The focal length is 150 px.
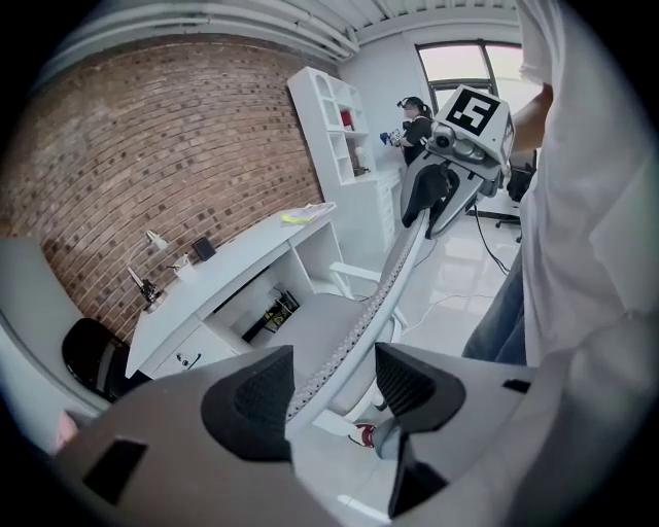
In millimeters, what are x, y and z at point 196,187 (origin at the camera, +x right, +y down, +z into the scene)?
(-853, -487, 725)

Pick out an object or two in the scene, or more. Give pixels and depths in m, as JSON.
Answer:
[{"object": "desk", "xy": [236, 261], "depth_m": 0.618}]

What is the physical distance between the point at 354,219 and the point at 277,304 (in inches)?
43.70

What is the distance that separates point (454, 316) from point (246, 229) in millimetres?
1597

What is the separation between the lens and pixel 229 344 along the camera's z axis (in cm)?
56.3

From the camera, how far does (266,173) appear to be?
1.090 metres

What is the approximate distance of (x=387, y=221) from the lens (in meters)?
1.529

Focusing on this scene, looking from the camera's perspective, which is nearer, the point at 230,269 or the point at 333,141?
the point at 230,269

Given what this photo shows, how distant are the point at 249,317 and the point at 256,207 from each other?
871 millimetres

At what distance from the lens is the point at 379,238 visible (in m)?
1.516

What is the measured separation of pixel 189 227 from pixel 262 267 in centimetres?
64.6

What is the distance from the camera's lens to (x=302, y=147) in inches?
51.20

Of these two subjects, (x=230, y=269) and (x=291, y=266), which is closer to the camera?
(x=230, y=269)

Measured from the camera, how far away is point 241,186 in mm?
964

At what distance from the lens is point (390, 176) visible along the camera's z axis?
147.4 centimetres

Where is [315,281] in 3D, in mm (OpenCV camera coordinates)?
(-159, 151, 1446)

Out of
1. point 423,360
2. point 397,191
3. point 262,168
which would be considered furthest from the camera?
point 397,191

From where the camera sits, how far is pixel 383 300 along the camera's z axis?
4.67 inches
